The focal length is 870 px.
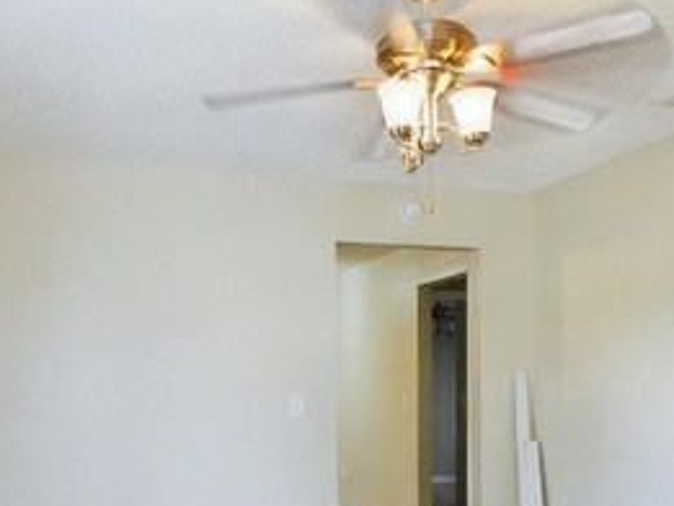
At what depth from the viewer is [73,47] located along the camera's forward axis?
10.3 ft

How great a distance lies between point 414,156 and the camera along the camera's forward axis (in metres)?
2.73

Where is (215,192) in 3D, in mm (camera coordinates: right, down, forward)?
(-657, -311, 4778)

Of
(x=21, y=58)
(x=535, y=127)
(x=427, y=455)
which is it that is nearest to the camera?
(x=21, y=58)

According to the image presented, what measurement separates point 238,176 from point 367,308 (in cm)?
304

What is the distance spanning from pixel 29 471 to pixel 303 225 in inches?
76.6

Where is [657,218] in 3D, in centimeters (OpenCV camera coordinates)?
(156, -15, 433)

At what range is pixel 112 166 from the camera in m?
4.63

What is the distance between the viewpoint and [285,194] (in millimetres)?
4898

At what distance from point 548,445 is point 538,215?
1369 millimetres

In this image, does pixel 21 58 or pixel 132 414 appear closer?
pixel 21 58

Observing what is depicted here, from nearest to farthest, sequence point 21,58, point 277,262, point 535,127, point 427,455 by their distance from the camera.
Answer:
point 21,58
point 535,127
point 277,262
point 427,455

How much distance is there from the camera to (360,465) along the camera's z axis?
24.8ft

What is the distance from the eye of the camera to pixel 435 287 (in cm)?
655

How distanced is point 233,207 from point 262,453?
134cm

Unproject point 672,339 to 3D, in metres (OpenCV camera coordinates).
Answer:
(1.59, 0.42, 4.16)

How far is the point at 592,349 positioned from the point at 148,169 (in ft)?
8.44

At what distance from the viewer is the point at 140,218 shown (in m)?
4.63

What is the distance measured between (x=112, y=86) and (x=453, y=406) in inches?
328

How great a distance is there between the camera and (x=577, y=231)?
495cm

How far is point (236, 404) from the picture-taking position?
4651 mm

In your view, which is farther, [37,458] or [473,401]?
[473,401]

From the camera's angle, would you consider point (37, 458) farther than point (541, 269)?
No
